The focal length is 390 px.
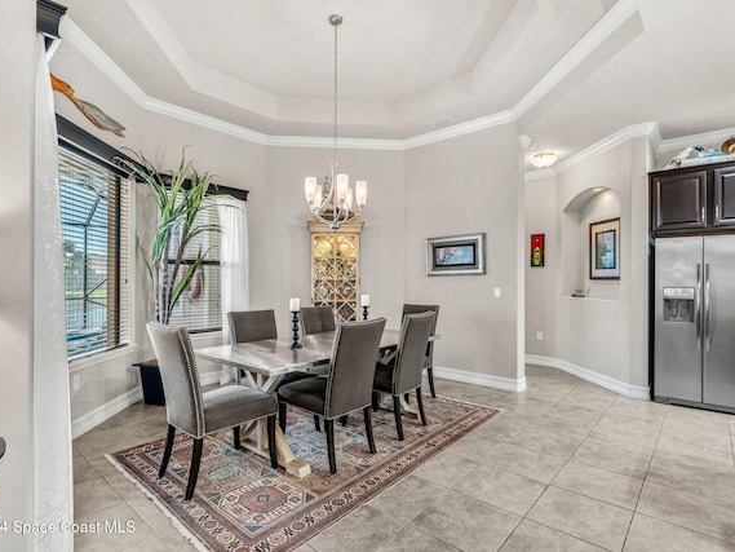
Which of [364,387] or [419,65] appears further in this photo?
[419,65]

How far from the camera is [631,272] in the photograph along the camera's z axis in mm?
4153

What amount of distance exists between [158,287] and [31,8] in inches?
102

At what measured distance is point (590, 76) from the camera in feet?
10.0

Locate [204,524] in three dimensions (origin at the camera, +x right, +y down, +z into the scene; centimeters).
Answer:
(-81, 123, 195)

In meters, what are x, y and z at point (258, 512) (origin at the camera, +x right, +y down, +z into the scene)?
(-0.57, 1.24, 2.05)

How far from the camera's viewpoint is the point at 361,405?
2.65 metres

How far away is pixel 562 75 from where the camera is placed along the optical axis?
10.8ft

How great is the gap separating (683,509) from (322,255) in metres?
3.93

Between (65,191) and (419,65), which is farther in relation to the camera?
(419,65)

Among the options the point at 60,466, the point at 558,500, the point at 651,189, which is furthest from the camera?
the point at 651,189

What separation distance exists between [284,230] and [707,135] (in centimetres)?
487

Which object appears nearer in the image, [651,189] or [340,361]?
[340,361]

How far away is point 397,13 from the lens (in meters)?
3.03

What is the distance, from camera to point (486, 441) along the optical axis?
2.94 metres

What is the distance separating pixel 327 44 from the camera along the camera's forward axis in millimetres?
3453

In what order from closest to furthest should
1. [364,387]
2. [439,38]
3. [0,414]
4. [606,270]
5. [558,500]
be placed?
[0,414], [558,500], [364,387], [439,38], [606,270]

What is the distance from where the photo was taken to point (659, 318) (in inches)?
155

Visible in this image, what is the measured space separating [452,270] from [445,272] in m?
0.10

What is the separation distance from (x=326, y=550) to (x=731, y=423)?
3.70 meters

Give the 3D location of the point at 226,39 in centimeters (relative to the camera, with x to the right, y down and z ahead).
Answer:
(-122, -204, 338)

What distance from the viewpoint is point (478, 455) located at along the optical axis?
106 inches

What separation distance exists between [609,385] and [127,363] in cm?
507
